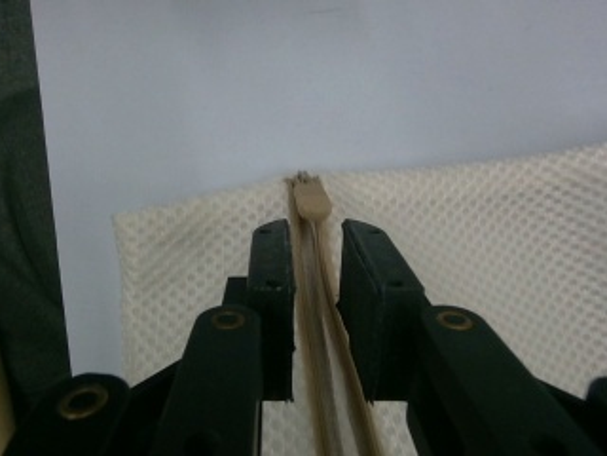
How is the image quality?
Dim and slightly soft or grainy
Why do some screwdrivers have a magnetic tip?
The magnet holds steel screws on the tip so they are easier to place and less likely to drop.
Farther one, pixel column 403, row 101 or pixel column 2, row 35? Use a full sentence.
When pixel column 403, row 101 and pixel column 2, row 35 are compared by camera distance, the farther is pixel column 2, row 35.
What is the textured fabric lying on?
It is lying on a plain, pale, flat surface.
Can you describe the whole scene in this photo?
Two dark gripper fingers reach in from the bottom of the view, on either side of a beige zipper. The zipper runs along a cream, mesh-textured fabric that rests on a plain pale surface. A dark green or grey area is visible along the left edge.
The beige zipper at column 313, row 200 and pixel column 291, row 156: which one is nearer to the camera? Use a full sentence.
Of the beige zipper at column 313, row 200 and pixel column 291, row 156, the camera is closer to the beige zipper at column 313, row 200.
